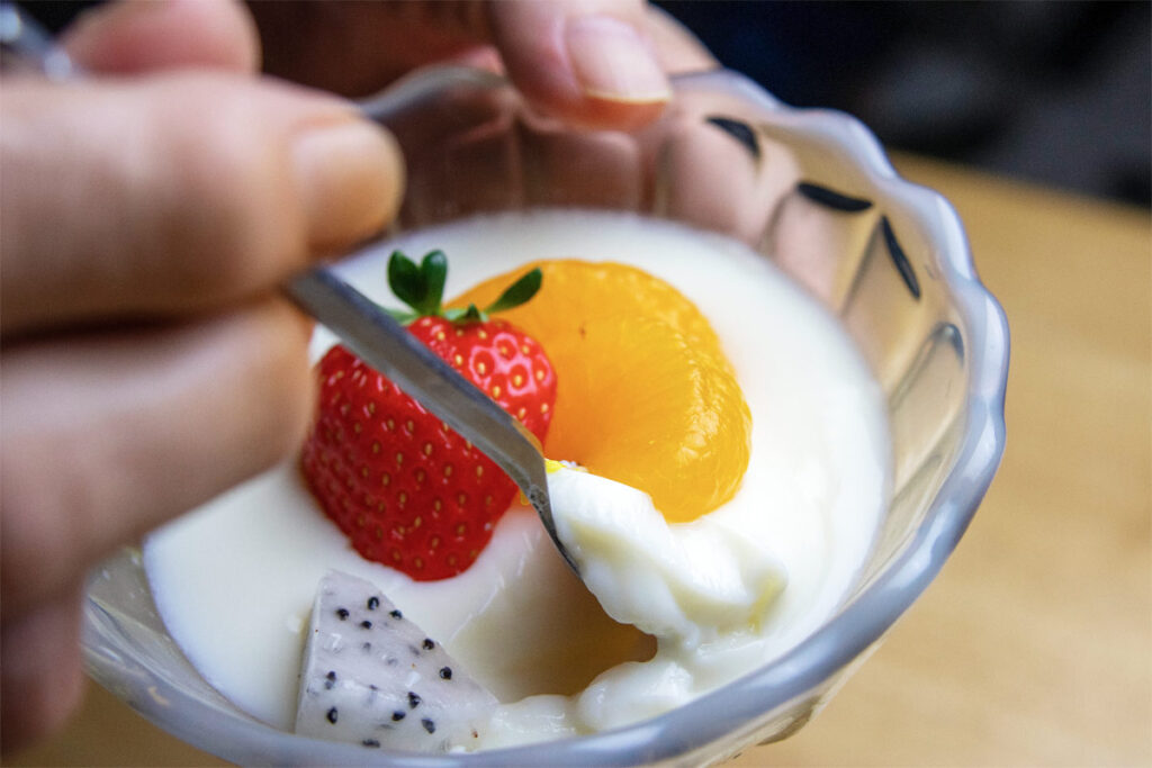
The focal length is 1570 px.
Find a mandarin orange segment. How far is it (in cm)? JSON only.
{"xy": [636, 382], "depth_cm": 16.7}
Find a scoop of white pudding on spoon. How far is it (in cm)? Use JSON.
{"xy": [662, 561], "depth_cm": 14.9}
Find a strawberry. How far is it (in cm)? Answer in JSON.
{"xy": [412, 446], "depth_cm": 16.1}
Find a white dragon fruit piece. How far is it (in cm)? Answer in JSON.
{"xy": [381, 677], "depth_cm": 15.1}
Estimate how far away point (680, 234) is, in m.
0.21
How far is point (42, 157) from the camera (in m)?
0.11
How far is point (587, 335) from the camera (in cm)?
17.4
